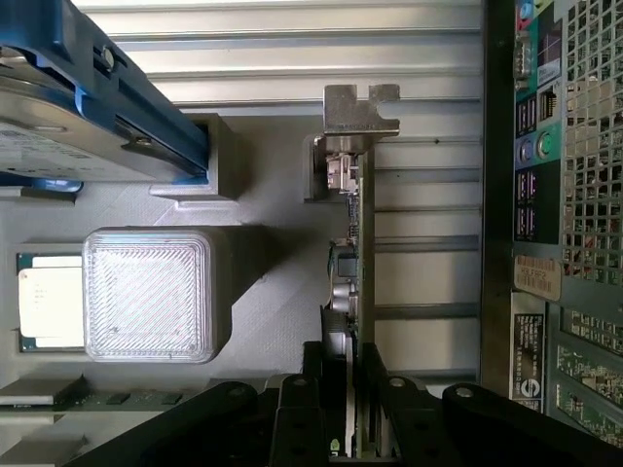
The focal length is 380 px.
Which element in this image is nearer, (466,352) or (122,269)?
(122,269)

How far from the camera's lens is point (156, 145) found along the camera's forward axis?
0.13 m

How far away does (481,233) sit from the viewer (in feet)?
0.69

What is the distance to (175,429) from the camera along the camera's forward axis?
0.271 feet

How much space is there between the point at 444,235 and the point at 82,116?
0.19 metres

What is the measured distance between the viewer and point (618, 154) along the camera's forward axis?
0.14 meters

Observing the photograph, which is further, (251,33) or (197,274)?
(251,33)

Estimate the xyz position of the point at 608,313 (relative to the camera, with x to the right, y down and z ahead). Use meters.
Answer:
(0.111, 0.028, 0.140)

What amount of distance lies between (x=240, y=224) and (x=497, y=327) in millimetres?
155

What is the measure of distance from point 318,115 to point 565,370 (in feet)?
0.62

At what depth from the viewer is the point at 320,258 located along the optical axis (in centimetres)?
22.3

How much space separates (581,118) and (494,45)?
75 millimetres

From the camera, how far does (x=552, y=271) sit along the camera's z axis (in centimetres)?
17.3

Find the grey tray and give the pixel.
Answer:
(264, 322)

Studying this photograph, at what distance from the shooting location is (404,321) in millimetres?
228

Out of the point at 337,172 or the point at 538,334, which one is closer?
the point at 337,172

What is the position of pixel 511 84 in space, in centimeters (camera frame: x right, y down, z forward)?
(10.7, -8.2, 20.2)

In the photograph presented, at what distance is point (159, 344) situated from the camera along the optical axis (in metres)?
0.08
